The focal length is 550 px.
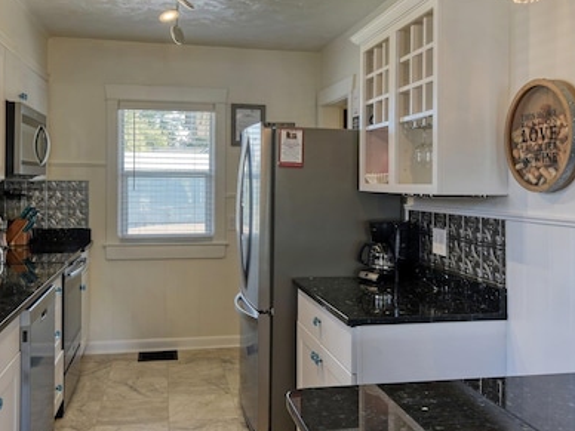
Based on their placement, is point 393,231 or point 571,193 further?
point 393,231

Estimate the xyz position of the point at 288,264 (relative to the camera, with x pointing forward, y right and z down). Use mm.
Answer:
(2907, 3, 254)

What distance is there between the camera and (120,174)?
4.42 metres

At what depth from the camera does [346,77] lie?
401 centimetres

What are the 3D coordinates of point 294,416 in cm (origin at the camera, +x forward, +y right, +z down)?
(124, 1, 44)

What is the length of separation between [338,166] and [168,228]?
6.73ft

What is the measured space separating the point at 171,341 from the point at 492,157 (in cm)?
323

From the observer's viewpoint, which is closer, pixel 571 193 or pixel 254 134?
pixel 571 193

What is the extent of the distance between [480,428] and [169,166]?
374 cm

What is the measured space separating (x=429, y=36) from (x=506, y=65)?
325mm

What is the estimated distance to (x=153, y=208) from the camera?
14.8 ft

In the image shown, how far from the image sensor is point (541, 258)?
199cm

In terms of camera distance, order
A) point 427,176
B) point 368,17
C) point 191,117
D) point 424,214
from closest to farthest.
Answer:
point 427,176, point 424,214, point 368,17, point 191,117

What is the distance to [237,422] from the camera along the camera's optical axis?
3.22 meters

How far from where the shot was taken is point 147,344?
453 cm

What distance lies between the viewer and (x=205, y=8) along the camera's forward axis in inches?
137

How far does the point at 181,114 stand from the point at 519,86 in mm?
3007

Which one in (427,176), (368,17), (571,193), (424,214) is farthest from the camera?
(368,17)

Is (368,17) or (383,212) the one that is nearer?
(383,212)

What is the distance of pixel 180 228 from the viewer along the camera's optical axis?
180 inches

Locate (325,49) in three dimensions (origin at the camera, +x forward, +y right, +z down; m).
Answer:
(4.55, 0.32, -1.39)

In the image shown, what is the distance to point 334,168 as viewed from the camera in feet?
9.70

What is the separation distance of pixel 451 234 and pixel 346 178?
651 mm
